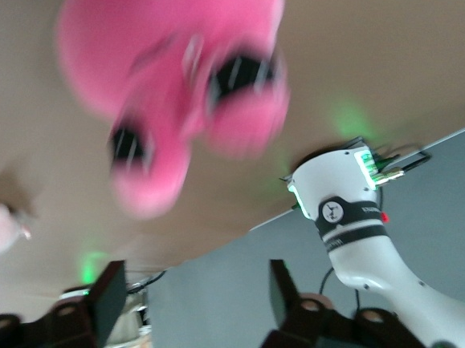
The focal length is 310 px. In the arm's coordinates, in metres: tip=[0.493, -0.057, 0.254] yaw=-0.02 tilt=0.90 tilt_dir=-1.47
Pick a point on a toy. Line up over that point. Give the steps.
Toy: at (181, 83)
Spot straight below the gripper: (163, 2)
Error right in the image ≈ 0.005 m
Error up in the image ≈ 0.044 m (as if seen from straight overhead; perspective puts the point's pixel below the landing spot)
Image right, in the arm's axes = (cos(yaw), sin(yaw)) = (cos(-0.02), sin(-0.02)) = (1.000, -0.020)
Image up, in the arm's axes = (-sin(yaw), cos(yaw)) = (0.020, 1.000)
Move = error right * image right + error up * image up = 0.005 * (1.000, -0.020) + 0.044 * (0.020, 1.000) = (0.006, 0.044) m
Goal = tip + move = (0.493, -0.057) + (0.006, 0.044) = (0.499, -0.013) m
Distance to move = sqrt(0.006^2 + 0.044^2) = 0.044 m
Lined up already (within 0.02 m)? 0.044 >= 0.02, so no
